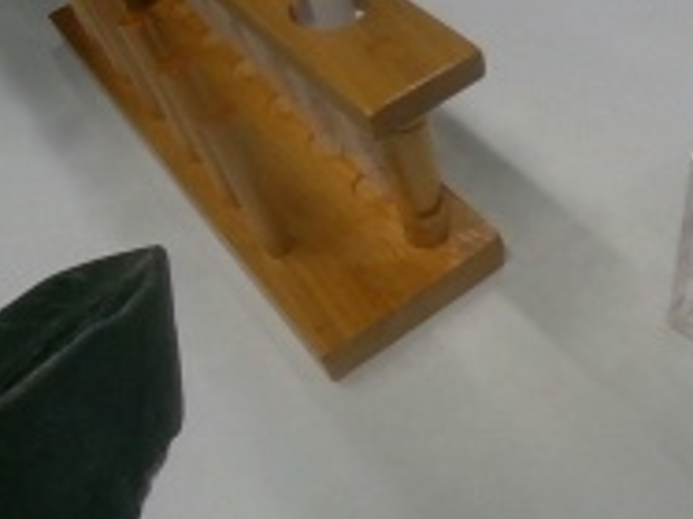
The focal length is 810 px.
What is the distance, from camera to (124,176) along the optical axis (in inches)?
12.90

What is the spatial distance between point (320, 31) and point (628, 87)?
0.476 ft

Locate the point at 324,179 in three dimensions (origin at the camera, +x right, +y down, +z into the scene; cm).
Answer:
(-0.7, -2.7, 28.1)

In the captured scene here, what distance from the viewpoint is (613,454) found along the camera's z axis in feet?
0.695

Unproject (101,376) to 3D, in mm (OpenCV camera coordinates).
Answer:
(-20, 10, 74)

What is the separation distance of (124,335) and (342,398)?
0.561 feet

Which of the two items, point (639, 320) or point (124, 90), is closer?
point (639, 320)

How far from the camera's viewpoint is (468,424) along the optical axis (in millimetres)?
228

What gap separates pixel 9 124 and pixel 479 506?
260 millimetres

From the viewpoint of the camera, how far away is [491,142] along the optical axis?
11.70 inches

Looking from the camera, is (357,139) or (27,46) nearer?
(357,139)

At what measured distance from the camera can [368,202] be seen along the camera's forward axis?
0.270m

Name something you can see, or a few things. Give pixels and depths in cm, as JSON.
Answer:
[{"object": "wooden rack", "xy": [276, 139], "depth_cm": 30.0}]

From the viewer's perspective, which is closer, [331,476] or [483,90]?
[331,476]

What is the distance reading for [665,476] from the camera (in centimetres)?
20.5

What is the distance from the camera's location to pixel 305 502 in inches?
8.88

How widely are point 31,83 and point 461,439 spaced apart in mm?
262

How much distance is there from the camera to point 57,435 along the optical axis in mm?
68
